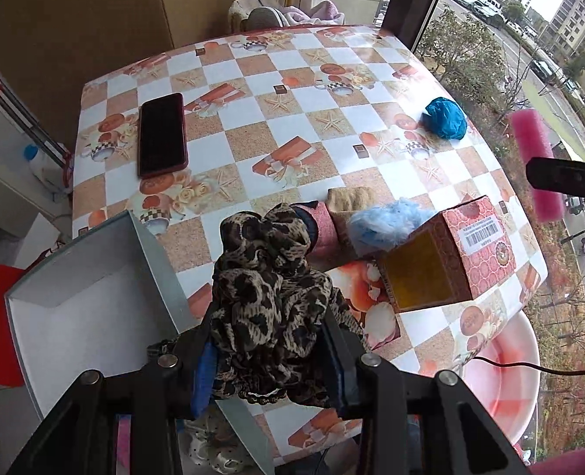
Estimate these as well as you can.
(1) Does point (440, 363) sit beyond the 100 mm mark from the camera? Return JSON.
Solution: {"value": true}
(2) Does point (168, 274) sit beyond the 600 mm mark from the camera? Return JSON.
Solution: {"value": false}
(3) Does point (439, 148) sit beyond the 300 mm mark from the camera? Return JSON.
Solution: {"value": true}
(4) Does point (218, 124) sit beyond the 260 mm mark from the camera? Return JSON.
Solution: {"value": true}
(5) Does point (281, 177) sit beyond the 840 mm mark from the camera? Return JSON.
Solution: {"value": false}
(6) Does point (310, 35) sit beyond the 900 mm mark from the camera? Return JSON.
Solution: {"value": false}
